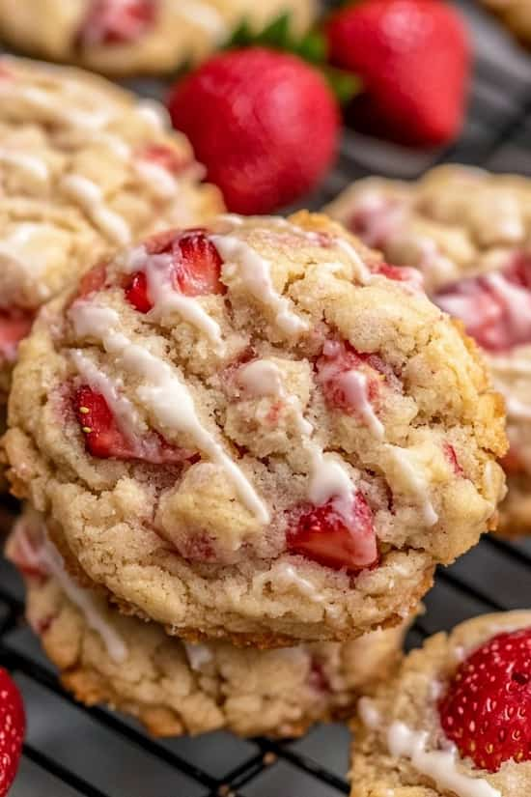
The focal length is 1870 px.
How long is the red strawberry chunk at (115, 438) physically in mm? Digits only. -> 17
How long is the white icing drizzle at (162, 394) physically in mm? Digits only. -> 42
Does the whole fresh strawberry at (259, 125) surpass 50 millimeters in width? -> Nope.
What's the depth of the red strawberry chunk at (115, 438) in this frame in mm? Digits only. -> 274
